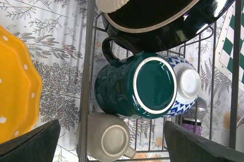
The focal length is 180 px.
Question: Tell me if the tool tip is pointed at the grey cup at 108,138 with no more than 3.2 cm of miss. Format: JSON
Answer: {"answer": false}

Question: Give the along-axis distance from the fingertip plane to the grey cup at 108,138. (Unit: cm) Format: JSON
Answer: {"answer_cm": 2.7}

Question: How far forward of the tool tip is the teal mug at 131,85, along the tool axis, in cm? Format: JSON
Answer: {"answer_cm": 6.2}

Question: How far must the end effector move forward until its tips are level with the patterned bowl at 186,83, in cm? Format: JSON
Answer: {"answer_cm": 12.5}

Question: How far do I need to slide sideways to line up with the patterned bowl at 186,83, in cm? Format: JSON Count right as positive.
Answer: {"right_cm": 11.8}

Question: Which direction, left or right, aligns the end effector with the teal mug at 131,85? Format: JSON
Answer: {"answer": "right"}

